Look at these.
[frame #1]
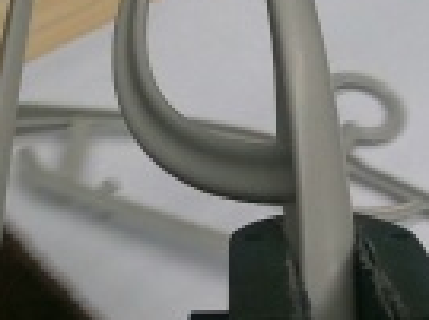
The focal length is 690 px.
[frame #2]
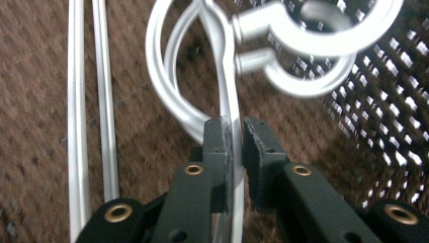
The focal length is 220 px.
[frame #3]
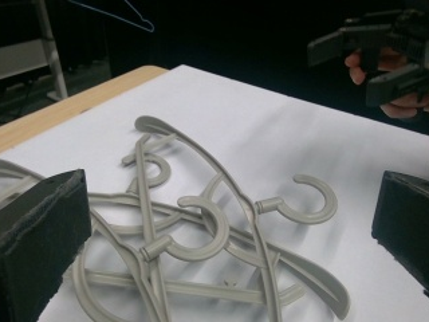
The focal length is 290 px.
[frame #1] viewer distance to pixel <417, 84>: 50.1 centimetres.
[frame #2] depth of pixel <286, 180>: 6.9 centimetres.
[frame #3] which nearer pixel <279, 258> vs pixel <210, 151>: Pixel <279, 258>.
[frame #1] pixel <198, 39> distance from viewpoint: 51.4 centimetres.
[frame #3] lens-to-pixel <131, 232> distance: 27.7 centimetres.
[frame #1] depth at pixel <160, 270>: 37.7 centimetres.
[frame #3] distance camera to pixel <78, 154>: 37.6 centimetres.
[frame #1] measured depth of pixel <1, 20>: 54.3 centimetres.
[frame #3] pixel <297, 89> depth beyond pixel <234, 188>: 60.9 centimetres.
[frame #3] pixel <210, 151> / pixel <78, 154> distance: 17.7 centimetres.
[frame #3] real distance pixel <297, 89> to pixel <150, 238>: 78.7 centimetres.
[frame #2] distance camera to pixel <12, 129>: 16.2 centimetres.
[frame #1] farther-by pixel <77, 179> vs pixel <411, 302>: 33.7 centimetres.
